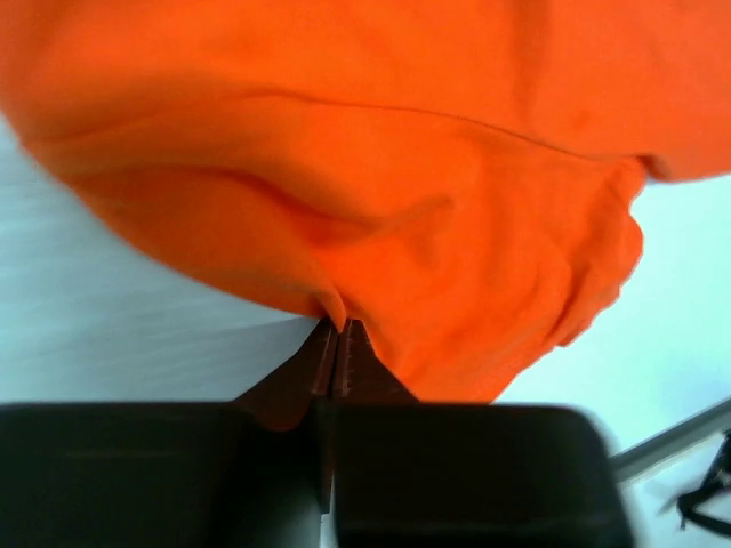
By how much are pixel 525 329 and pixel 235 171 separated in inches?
5.24

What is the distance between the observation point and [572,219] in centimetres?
18.2

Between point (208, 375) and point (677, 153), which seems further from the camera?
point (677, 153)

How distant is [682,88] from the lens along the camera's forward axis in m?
0.179

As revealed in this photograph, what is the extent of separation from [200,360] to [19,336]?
4.5cm

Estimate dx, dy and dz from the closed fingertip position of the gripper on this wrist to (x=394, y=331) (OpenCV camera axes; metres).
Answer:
(0.019, 0.002, 0.008)

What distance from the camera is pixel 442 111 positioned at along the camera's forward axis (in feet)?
0.454

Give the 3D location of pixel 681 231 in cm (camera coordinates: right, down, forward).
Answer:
(16.1, -2.3, 22.0)

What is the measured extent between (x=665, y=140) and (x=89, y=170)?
20.7cm

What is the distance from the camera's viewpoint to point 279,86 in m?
0.112

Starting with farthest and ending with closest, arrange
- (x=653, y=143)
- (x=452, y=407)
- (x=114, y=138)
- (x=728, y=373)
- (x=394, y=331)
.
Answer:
(x=728, y=373) → (x=653, y=143) → (x=394, y=331) → (x=114, y=138) → (x=452, y=407)

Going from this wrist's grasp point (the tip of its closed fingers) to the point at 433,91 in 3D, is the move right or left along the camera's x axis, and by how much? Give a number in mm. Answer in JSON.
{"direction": "right", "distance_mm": 28}

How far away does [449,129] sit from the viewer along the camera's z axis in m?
0.143

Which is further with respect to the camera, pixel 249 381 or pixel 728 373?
pixel 728 373

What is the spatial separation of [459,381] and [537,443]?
0.525 ft

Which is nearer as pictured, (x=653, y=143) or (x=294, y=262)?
(x=294, y=262)

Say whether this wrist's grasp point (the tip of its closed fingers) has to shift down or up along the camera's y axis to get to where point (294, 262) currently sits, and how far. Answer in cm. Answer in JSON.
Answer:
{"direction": "up", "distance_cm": 2.1}

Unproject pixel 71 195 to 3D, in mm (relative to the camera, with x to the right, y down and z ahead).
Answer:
(-65, -19, 102)

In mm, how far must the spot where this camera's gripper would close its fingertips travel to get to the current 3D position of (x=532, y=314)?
86

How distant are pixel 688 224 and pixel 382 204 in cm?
17.9

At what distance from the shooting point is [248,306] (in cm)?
13.3

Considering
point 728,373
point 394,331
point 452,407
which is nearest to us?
point 452,407

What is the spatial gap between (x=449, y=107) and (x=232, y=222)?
0.075 metres

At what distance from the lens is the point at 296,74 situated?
4.48 inches

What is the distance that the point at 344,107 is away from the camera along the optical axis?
12.4 cm

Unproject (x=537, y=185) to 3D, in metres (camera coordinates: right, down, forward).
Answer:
(0.068, -0.035, 0.168)

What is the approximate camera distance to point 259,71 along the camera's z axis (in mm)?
109
